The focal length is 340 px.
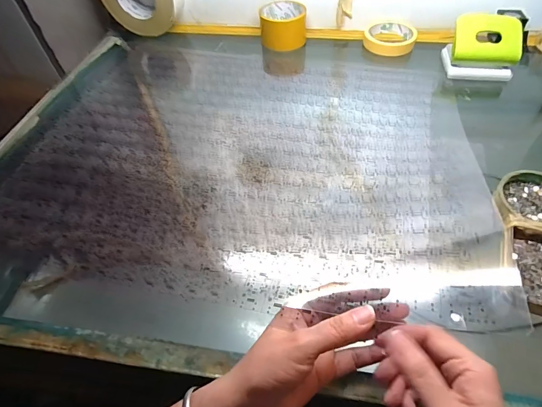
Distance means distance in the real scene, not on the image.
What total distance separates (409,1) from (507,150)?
0.47 metres

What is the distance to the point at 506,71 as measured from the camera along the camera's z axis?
1.781ft

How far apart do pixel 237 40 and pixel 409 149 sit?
1.687ft

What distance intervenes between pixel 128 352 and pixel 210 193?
0.19m

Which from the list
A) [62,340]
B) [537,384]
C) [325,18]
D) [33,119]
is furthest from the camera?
[325,18]

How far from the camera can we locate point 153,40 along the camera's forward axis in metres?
0.74

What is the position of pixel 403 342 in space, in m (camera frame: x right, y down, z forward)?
(0.092, 0.096, 0.236)

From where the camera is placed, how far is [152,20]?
678 mm

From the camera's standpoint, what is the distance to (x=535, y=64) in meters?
0.61

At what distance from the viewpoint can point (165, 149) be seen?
0.49 meters

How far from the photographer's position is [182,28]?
0.70 meters

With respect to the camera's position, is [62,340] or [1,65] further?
[1,65]

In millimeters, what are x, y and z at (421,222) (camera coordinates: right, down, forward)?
(143, 18, 320)

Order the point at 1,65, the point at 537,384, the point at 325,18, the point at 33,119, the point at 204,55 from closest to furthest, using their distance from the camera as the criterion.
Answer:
the point at 537,384, the point at 33,119, the point at 204,55, the point at 325,18, the point at 1,65

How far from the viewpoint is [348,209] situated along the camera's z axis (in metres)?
0.37

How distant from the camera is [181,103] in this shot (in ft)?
1.80

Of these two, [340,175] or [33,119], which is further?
[33,119]

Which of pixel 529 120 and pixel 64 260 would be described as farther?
pixel 529 120

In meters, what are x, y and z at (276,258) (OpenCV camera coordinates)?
(0.006, 0.052, 0.330)

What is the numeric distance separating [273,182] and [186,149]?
0.458 feet

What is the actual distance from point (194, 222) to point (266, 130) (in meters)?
0.18

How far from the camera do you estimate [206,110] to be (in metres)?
0.54

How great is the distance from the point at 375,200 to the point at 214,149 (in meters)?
0.23
